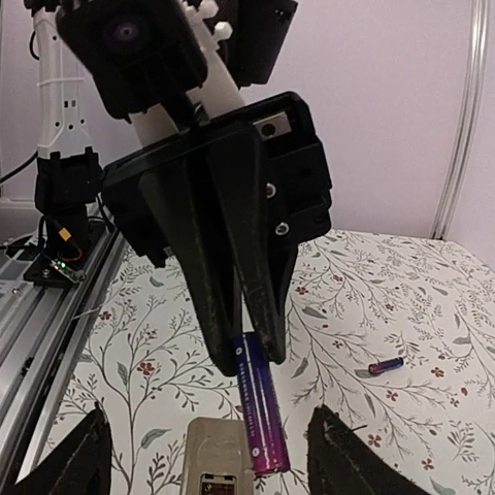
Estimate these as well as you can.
(1) What's the fingertip-to-target distance if the target is the purple battery at 267,446 (mm)? Number only.
Solution: 22
